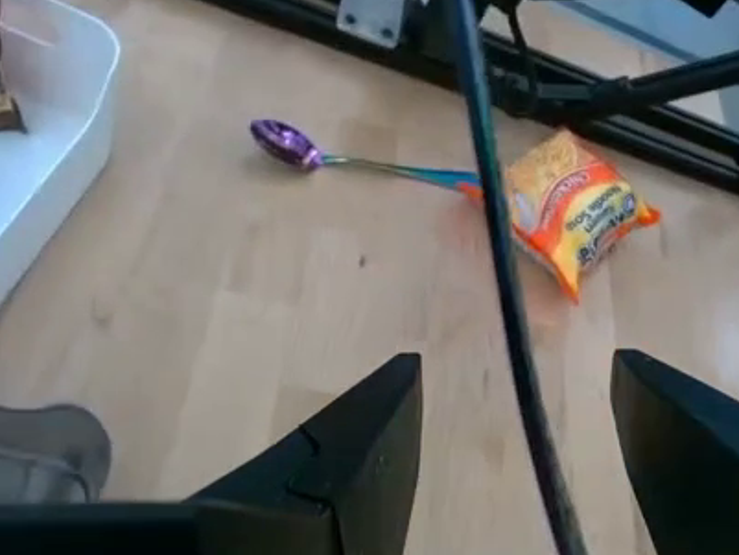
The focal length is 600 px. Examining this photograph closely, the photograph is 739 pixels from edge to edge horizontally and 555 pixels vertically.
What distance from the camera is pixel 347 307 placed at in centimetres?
38.3

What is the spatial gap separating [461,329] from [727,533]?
33.4 cm

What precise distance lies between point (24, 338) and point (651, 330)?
40.9 centimetres

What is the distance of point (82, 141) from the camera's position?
328mm

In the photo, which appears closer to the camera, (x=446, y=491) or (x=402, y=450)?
(x=402, y=450)

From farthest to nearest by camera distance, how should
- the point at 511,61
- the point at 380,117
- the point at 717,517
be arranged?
1. the point at 511,61
2. the point at 380,117
3. the point at 717,517

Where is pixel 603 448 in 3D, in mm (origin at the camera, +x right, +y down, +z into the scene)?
(157, 115, 383)

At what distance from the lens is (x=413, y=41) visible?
0.484 metres

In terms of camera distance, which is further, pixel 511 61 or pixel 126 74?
pixel 511 61

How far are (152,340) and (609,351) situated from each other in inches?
11.98

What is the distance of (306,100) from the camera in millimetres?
454

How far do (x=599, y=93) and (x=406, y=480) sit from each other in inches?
19.21

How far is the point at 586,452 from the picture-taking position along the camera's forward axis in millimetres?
379

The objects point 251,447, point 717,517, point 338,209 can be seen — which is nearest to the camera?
point 717,517

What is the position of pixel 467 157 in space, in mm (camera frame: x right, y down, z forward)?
(79, -97, 474)

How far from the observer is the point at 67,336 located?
1.087 feet

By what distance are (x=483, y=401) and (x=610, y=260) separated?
0.179m

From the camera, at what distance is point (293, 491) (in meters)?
0.062

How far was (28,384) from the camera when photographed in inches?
12.47

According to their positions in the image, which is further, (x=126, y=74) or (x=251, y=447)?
(x=126, y=74)

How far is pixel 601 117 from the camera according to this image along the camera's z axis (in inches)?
19.90

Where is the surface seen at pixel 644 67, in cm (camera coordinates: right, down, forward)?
(29.7, -22.9, 60.6)

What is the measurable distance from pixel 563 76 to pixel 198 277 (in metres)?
0.381
